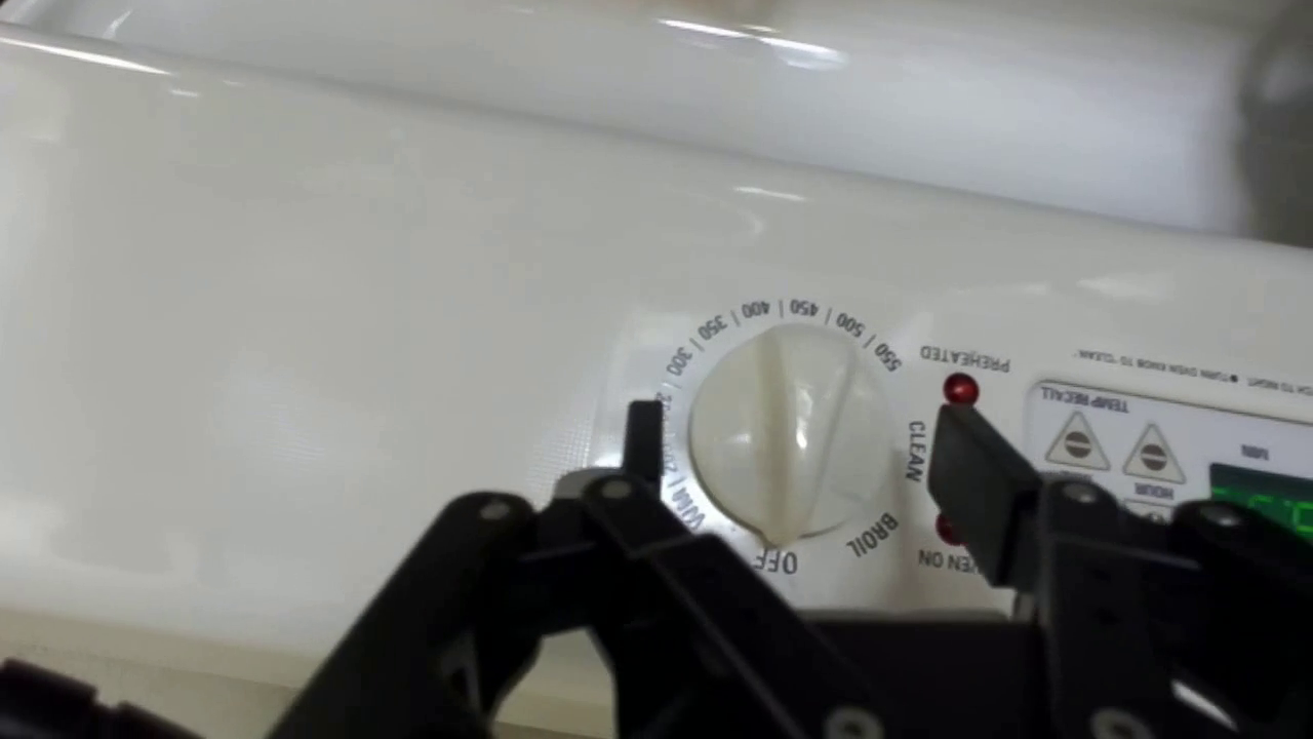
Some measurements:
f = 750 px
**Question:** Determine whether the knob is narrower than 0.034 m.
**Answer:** nope

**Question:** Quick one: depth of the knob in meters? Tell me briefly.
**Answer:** 0.182 m from the camera.

